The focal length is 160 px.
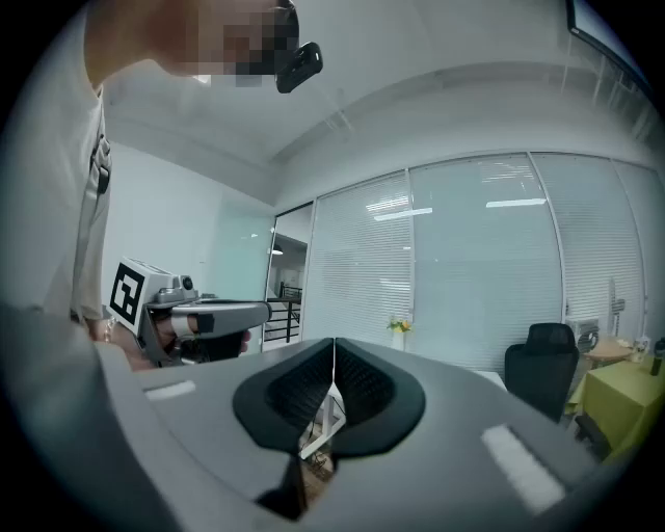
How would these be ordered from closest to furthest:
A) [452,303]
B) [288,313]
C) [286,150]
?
[452,303], [286,150], [288,313]

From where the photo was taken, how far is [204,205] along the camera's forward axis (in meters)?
1.651

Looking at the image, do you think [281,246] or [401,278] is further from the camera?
[281,246]

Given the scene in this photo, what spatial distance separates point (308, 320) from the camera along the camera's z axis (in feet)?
5.225

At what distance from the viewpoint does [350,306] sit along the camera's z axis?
52.46 inches

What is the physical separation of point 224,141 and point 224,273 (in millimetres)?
2046

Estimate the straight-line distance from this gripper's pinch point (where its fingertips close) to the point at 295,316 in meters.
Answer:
3.162

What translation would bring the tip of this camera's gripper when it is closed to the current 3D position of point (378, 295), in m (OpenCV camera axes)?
(0.367, 0.212, 1.094)

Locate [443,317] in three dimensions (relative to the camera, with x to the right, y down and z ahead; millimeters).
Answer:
(727, 366, 884)

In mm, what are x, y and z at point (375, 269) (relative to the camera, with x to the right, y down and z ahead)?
(348, 61, 1263)

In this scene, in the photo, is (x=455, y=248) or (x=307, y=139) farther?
(x=307, y=139)

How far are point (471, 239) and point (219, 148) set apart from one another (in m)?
3.199

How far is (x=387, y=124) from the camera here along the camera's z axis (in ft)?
4.658

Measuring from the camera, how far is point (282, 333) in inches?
116.13

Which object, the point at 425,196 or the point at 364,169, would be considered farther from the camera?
the point at 364,169

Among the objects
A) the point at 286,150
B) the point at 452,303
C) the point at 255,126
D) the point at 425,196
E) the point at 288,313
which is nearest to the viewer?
the point at 452,303

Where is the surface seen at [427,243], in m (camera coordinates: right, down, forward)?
(0.687, -0.135, 1.040)

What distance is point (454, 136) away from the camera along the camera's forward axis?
954 mm

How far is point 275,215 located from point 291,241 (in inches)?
25.01

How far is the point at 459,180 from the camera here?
93.2 centimetres

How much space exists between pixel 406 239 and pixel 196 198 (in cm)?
246.3

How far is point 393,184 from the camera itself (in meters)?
1.302

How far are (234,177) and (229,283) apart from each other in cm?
156.1

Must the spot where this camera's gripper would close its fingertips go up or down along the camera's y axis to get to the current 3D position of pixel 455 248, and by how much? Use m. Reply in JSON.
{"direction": "up", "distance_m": 0.144}

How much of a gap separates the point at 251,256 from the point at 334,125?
7.068 ft

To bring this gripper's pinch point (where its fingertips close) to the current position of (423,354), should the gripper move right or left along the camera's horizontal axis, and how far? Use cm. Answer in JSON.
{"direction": "right", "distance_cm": 62.9}

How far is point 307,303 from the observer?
1.649 metres
